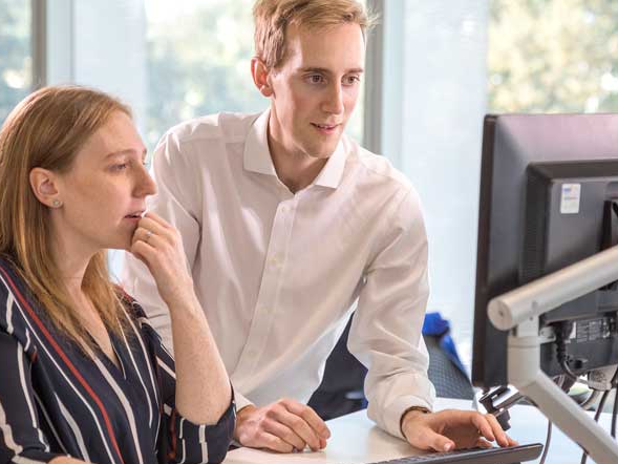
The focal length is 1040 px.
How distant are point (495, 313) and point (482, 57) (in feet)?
9.12

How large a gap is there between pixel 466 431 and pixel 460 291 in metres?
2.15

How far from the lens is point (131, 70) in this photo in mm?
4039

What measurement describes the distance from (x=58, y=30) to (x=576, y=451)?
9.34ft

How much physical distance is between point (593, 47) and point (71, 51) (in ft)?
6.45

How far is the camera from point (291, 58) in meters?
2.20

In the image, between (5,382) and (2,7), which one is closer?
(5,382)

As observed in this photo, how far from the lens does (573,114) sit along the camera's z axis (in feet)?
4.79

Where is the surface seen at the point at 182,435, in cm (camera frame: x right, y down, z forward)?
(-20, 33, 167)

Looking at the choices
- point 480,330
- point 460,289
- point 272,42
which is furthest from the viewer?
point 460,289

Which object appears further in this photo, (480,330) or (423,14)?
(423,14)

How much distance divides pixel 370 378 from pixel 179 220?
21.5 inches

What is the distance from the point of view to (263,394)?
7.51ft

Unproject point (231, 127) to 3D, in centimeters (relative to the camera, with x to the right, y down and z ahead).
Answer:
(-18, -24, 238)

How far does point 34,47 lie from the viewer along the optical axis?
398cm

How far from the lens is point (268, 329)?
2259 mm

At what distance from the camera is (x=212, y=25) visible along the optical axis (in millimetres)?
4149

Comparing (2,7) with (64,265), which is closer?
(64,265)

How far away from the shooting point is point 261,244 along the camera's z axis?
2.29 metres

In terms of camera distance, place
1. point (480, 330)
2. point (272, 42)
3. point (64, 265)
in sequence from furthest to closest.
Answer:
point (272, 42)
point (64, 265)
point (480, 330)

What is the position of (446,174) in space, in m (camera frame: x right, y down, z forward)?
(0.52, -0.22, 3.92)

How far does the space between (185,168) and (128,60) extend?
1841 mm

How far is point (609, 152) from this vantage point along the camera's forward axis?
147cm
